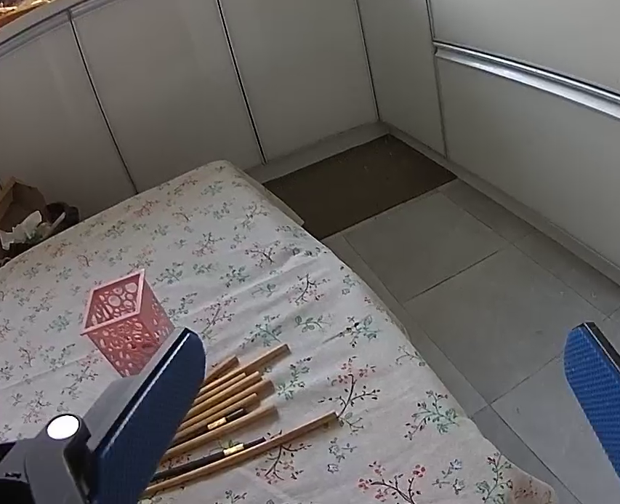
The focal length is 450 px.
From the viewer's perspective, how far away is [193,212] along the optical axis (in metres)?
0.767

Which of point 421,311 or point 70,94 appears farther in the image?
point 70,94

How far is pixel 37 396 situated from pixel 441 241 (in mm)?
883

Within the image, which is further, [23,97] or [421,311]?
[23,97]

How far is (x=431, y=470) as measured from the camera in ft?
1.057

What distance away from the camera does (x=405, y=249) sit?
1.035m

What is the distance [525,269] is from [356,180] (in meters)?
0.609

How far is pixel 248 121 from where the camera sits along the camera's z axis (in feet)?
4.218

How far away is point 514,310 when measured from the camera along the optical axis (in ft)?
2.627

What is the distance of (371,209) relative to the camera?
1.198 meters

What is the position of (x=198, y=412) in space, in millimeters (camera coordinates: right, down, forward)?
(-119, 165, 435)

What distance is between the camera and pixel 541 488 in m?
0.342

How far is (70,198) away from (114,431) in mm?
1322

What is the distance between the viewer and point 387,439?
1.174 feet

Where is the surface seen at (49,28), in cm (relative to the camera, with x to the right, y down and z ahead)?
(-72.5, -55.8, 94.0)

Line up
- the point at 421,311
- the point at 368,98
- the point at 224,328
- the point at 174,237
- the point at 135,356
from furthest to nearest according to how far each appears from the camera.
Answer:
the point at 368,98
the point at 421,311
the point at 174,237
the point at 224,328
the point at 135,356

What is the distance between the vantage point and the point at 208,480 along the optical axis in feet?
1.217

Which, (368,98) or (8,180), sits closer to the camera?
(8,180)

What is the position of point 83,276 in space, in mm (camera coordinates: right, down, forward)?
(-391, 48, 703)

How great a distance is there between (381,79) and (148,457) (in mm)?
1354

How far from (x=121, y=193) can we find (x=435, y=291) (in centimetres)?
93.1

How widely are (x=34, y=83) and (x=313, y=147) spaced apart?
892 mm

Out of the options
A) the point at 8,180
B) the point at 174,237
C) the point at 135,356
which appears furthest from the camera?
the point at 8,180
